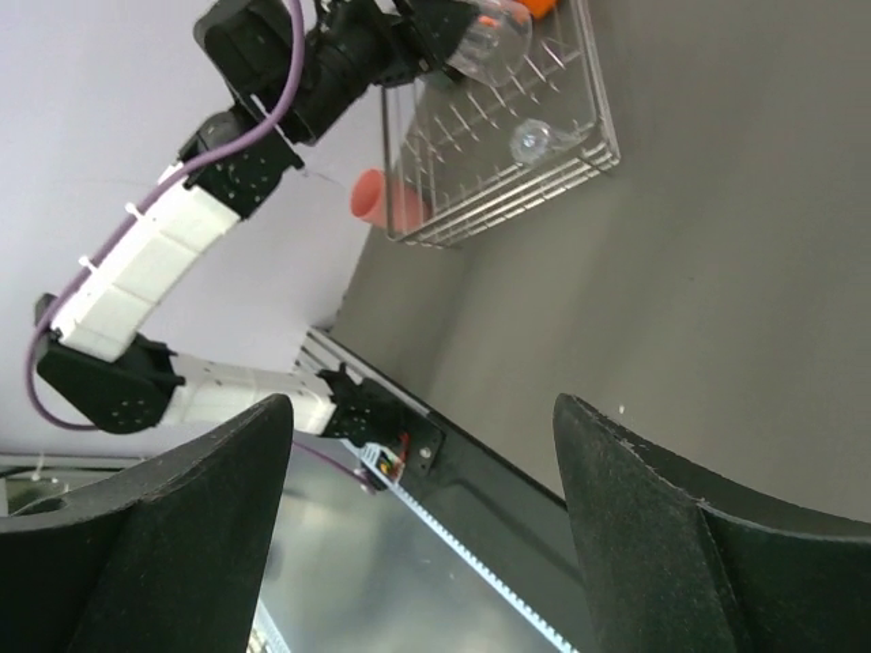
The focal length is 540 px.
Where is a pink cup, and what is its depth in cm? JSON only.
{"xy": [370, 189], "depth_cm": 80.3}
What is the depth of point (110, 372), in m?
0.47
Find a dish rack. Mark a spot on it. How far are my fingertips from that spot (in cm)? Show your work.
Where the fingertips would meet: at (422, 403), depth ≈ 14.9 cm
Dish rack: at (449, 129), depth ≈ 80.3 cm
Forward = object depth - fingertip depth = 80.3 - 14.9 = 65.4 cm
Right of the fingertips ≈ 2.6 cm
Down from the fingertips ≈ -32.4 cm
Total distance = √(forward² + right² + down²) = √(65.4² + 2.6² + (-32.4)²) = 73.0 cm
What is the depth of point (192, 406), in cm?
54.7
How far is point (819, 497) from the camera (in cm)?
42.9
